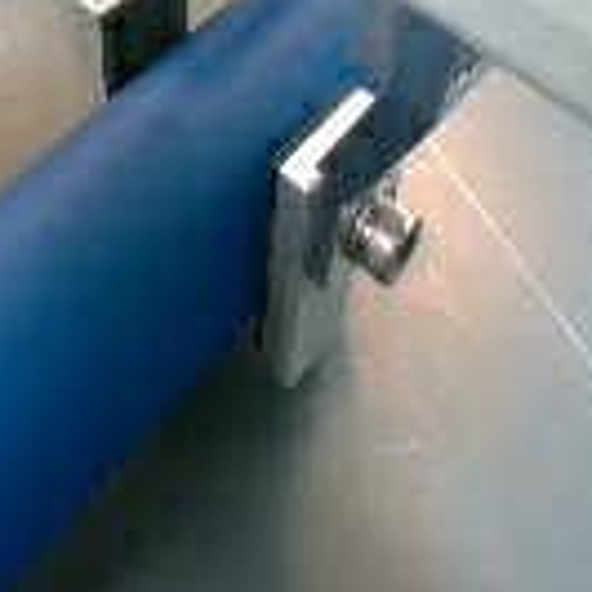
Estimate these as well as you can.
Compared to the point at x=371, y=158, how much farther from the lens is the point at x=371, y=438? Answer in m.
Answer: The distance from the camera to the point at x=371, y=438 exceeds that to the point at x=371, y=158 by 0.022 meters.
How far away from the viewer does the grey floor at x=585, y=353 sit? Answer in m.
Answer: The grey floor at x=585, y=353 is at a depth of 0.166 meters.
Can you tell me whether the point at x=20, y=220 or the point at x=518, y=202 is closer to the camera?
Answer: Depth-wise, of the point at x=20, y=220 and the point at x=518, y=202, the nearer is the point at x=20, y=220.
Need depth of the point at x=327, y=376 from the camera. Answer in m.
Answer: Seen from the camera, the point at x=327, y=376 lies at a depth of 0.154 meters.
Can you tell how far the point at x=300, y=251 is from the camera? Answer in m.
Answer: The z-distance from the camera to the point at x=300, y=251 is 0.126 meters.
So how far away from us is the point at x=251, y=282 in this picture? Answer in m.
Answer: The distance between the lens and the point at x=251, y=282 is 0.138 meters.
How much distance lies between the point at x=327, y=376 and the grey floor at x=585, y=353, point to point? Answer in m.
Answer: The direct distance between the point at x=327, y=376 and the grey floor at x=585, y=353 works out to 0.058 meters.
